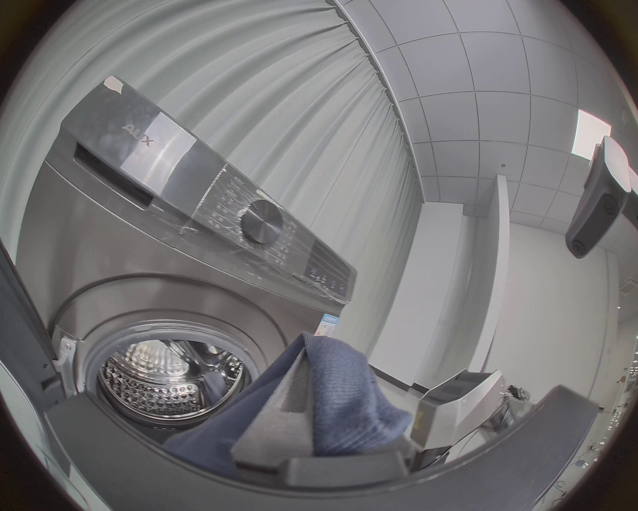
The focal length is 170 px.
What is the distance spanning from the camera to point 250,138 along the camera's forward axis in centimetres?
65.3

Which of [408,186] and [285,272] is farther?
[408,186]

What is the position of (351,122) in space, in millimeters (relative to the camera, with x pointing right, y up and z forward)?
(252, 1001, 1092)

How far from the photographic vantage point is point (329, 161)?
0.999 metres

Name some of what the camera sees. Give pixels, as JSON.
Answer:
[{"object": "tiled ceiling", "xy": [478, 86]}, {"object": "lit panel", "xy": [592, 133]}, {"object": "white wall", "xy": [564, 299]}]

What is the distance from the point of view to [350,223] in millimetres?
1247

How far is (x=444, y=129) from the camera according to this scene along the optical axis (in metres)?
1.442

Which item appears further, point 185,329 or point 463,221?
point 463,221

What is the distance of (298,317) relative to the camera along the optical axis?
0.316 metres

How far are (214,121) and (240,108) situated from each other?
14.5 cm

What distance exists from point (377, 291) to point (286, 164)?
155.7cm

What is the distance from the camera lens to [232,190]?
0.645 feet

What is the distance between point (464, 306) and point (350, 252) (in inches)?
78.96

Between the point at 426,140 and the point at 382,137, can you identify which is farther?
the point at 426,140

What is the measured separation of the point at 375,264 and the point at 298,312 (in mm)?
1461

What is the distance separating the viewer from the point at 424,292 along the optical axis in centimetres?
212.6

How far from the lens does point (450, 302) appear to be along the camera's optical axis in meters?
1.996

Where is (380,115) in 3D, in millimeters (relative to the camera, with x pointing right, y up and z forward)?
(611, 1380, 1353)
